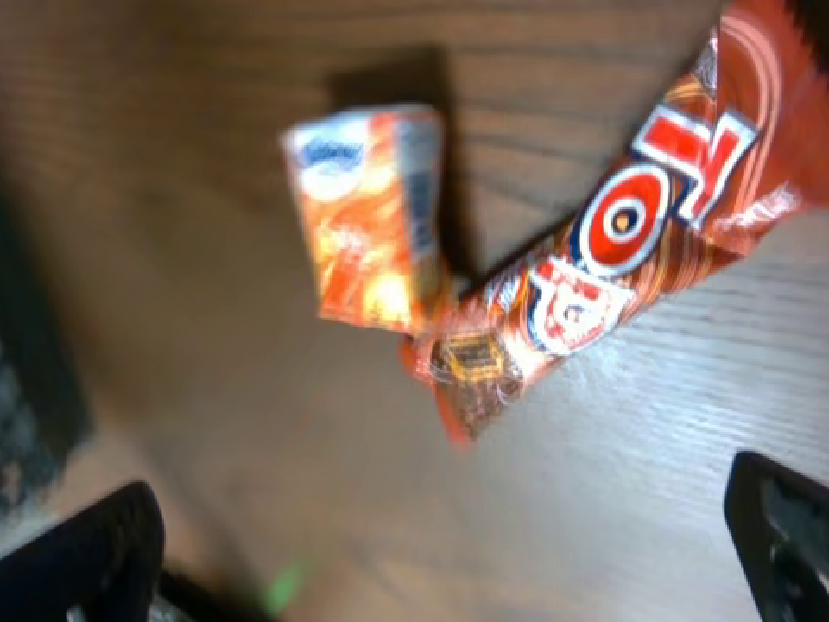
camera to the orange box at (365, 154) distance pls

In this image, the depth of the orange box is roughly 180 millimeters.

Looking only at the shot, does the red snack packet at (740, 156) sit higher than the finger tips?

Yes.

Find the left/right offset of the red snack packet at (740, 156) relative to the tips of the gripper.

Taken left-right from the claw, the red snack packet at (740, 156) is located 74 millimeters to the right.

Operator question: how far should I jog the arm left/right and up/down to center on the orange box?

The sideways and vertical offset from the gripper's axis to the orange box is 20 millimeters to the left and 41 millimeters up.

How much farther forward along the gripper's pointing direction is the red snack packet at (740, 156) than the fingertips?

Measured along the approach axis, the fingertips are short of the red snack packet at (740, 156) by 64 millimeters.

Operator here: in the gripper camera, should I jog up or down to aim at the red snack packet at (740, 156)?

The gripper, to aim squarely at the red snack packet at (740, 156), must move in the image up.

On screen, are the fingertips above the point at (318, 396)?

No.

